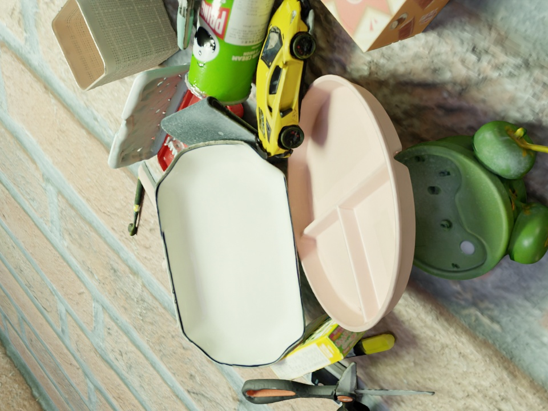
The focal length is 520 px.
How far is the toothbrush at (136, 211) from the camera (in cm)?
89.2
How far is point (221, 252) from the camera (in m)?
0.584
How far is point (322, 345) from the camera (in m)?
0.587
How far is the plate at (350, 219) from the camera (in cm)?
47.8
